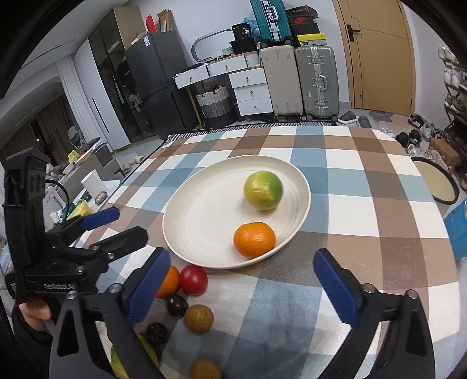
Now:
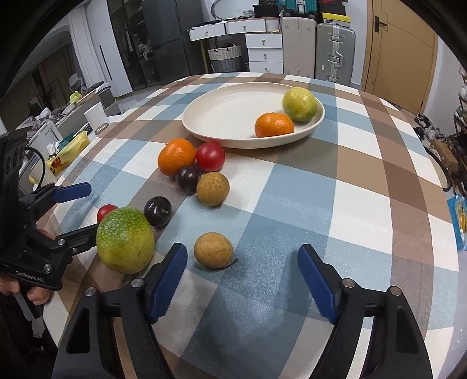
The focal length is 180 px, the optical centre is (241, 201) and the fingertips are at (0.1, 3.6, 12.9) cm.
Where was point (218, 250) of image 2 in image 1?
[206, 378]
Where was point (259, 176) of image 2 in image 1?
[242, 296]
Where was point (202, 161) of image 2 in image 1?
[186, 287]
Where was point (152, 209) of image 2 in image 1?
[152, 332]
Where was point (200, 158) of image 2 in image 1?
[184, 283]
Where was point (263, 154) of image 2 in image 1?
[246, 267]
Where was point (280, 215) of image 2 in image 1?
[264, 336]
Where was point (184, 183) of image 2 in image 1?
[173, 314]
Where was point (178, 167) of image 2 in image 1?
[165, 295]
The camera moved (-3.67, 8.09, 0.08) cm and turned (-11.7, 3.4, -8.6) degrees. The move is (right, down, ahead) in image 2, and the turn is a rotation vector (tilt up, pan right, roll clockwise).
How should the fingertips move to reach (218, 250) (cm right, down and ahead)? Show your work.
Same point in image 1: (206, 378)
Lens distortion: too large to triangulate
Depth ≈ 10.9 cm
Right of the camera ≈ -1.5 cm
Down from the camera ≈ 3.1 cm
Offset = (right, down, depth) − fingertips = (-1.5, 3.1, 10.9) − (0.1, 3.6, 12.9) = (-1.6, -0.5, -2.0) cm
Is that point where the fingertips would close? maybe
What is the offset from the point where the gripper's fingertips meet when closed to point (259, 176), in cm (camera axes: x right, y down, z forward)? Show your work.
Same point in image 1: (242, 296)
Lens distortion: too large to triangulate
Depth ≈ 16.9 cm
Right of the camera = (x − centre x) × depth / focal length = (259 − 241) × 16.9 / 180 = 1.7 cm
Down from the camera = (y − centre y) × depth / focal length = (176 − 201) × 16.9 / 180 = -2.3 cm
Offset = (right, down, depth) − fingertips = (1.7, -2.3, 16.9) − (0.1, 3.6, 12.9) = (1.6, -5.9, 4.0) cm
Is that point where the fingertips would close? no
